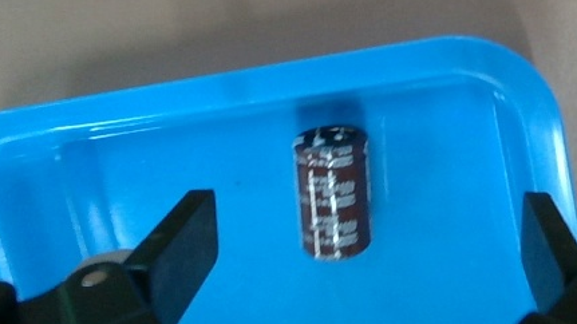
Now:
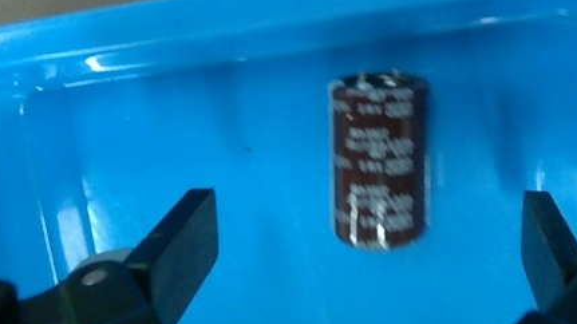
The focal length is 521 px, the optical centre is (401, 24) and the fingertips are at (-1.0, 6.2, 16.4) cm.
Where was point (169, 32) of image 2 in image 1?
[174, 109]
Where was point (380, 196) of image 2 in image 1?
[333, 223]
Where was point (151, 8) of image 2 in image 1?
[160, 91]
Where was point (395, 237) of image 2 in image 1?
[346, 250]
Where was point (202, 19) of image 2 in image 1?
[198, 99]
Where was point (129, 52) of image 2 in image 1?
[143, 121]
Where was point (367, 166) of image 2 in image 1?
[322, 203]
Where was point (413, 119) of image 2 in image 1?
[353, 167]
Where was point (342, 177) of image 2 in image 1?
[305, 210]
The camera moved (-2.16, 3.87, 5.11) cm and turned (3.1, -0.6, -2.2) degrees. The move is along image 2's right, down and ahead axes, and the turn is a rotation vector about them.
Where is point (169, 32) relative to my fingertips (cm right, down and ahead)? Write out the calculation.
In image 1: (174, 109)
Lens distortion: small
With the camera's turn undone = (174, 109) rotated by (-3.1, 0.6, 2.2) degrees = (175, 129)
Shift in y = 129 - 32 = 97 px
Pixels from centre = 129 - 24 = 105 px
Depth = (focal length * move down - pixels from centre * move ahead) / shift = (521 * 3.87 - 105 * 5.11) / 97 = (2016.27 - 536.55) / 97 = 1479.72 / 97 = 15.3 cm
Right of the camera = (x - centre x) * depth / focal length = (169 - 401) * 15.3 / 521 = -6.8 cm
Down from the camera = (y - centre y) * depth / focal length = (32 - 24) * 15.3 / 521 = 0.2 cm
From the fingertips = (right, down, depth) - fingertips = (-6.8, 0.2, 15.3) - (-1.0, 6.2, 16.4) = (-5.8, -6.0, -1.1) cm
Would the fingertips close on that exact spot? no
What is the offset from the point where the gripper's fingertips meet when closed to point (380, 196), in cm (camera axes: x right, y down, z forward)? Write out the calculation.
In image 1: (333, 223)
Lens distortion: small
With the camera's turn undone = (333, 223) rotated by (-3.1, 0.6, 2.2) degrees = (329, 253)
Shift in y = 253 - 196 = 57 px
Pixels from centre = 253 - 24 = 229 px
Depth = (focal length * move down - pixels from centre * move ahead) / shift = (521 * 3.87 - 229 * 5.11) / 57 = (2016.27 - 1170.19) / 57 = 846.08 / 57 = 14.8 cm
Right of the camera = (x - centre x) * depth / focal length = (380 - 401) * 14.8 / 521 = -0.6 cm
Down from the camera = (y - centre y) * depth / focal length = (196 - 24) * 14.8 / 521 = 4.9 cm
From the fingertips = (right, down, depth) - fingertips = (-0.6, 4.9, 14.8) - (-1.0, 6.2, 16.4) = (0.4, -1.3, -1.6) cm
Would the fingertips close on that exact spot? maybe
